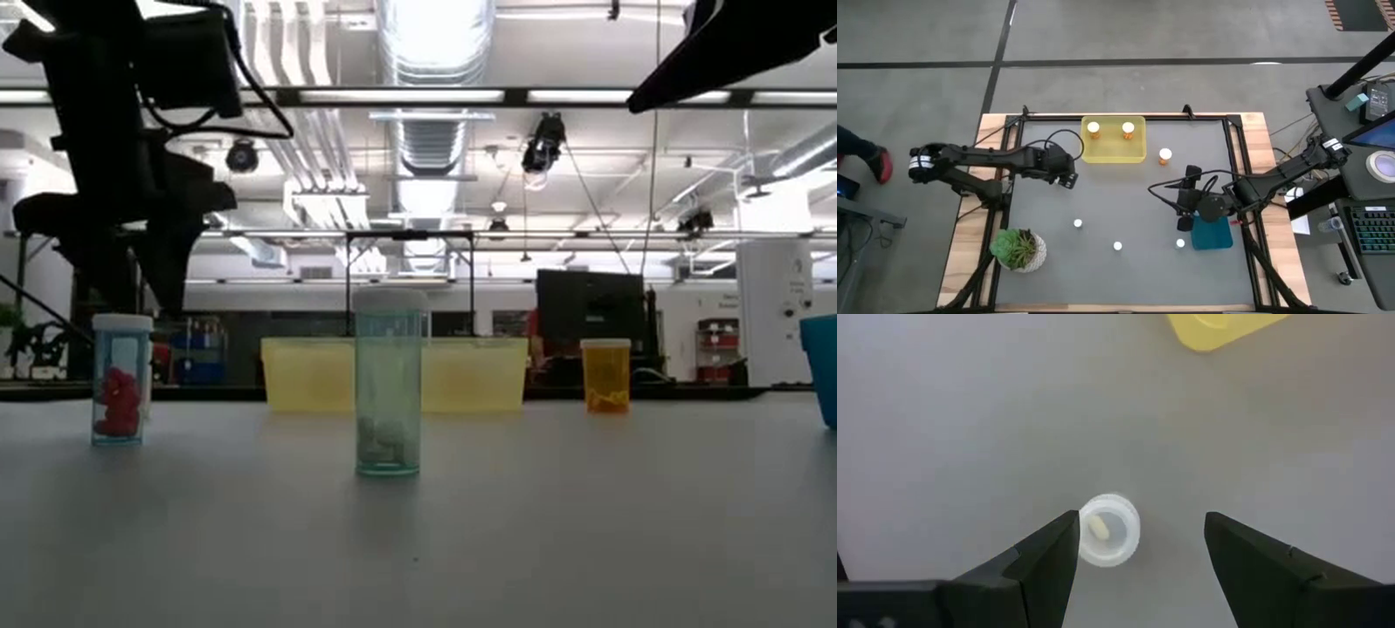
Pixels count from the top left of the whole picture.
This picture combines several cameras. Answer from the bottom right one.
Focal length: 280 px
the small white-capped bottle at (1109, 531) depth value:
21.8 cm
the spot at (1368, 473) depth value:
21.2 cm
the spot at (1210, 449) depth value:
21.7 cm
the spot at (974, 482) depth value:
22.3 cm
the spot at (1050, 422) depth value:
22.2 cm
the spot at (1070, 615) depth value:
21.9 cm
